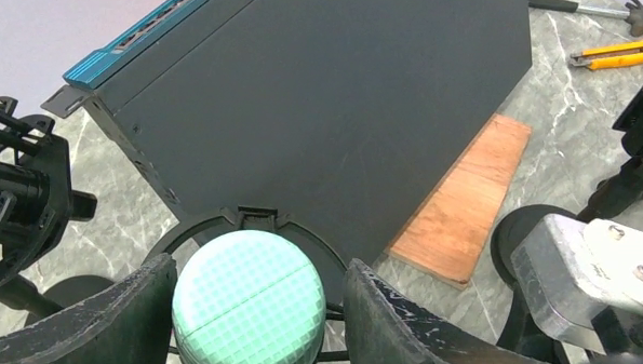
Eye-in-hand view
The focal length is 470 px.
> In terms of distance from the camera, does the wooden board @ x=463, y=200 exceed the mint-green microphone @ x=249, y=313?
Yes.
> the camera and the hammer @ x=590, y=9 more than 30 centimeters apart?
Yes.
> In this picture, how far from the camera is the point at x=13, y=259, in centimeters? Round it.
23 centimeters.
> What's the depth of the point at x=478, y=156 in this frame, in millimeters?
543 millimeters.
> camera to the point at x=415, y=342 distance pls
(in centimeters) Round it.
8 centimeters.
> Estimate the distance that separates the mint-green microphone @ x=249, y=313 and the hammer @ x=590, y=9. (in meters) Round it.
0.74 meters.
